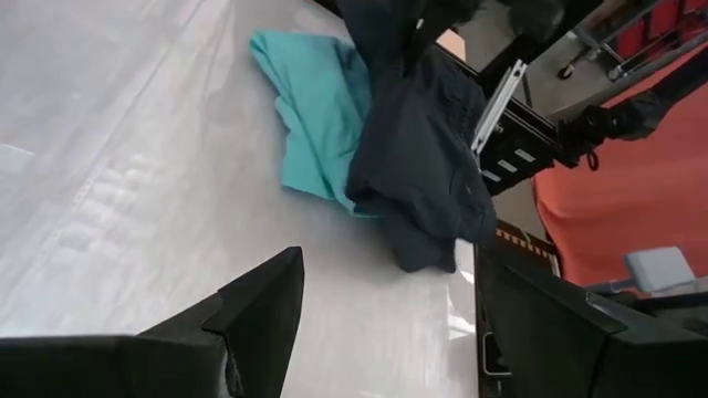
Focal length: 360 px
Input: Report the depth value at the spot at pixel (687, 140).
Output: Roughly 160.5 cm from the viewpoint.
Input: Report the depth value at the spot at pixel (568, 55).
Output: Roughly 380.7 cm from the viewpoint.
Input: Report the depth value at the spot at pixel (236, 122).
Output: Roughly 37.5 cm from the viewpoint.
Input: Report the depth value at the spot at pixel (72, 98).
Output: Roughly 29.7 cm from the viewpoint.
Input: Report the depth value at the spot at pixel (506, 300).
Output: Roughly 8.8 cm from the viewpoint.
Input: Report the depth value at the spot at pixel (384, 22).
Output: Roughly 30.5 cm from the viewpoint.
